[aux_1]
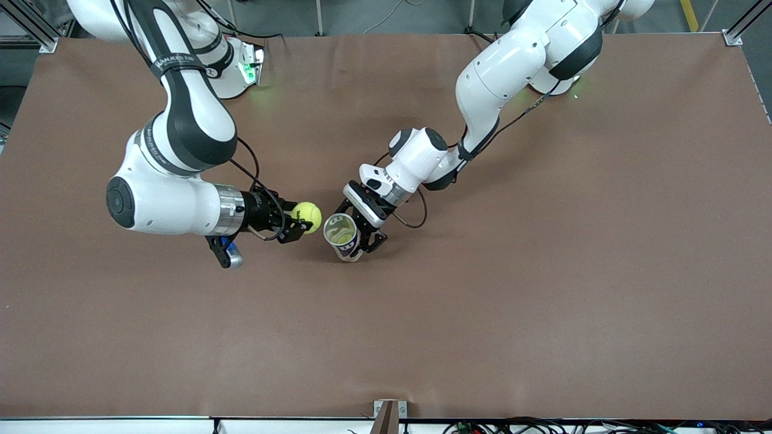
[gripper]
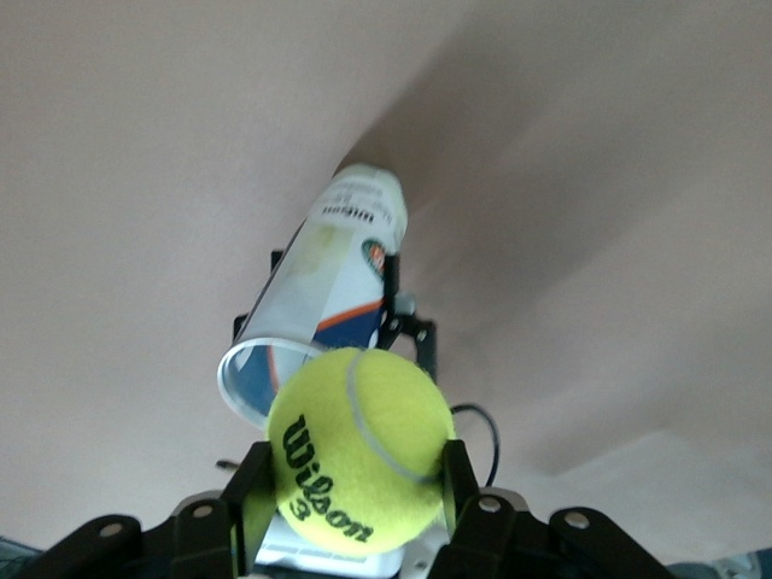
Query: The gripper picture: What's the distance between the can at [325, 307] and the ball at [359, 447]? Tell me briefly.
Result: Somewhere around 11.4 cm.
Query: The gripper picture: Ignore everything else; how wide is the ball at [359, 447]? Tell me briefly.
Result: I'd say 5.1 cm.
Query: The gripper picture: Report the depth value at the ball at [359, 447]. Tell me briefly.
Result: It's 12.9 cm away.
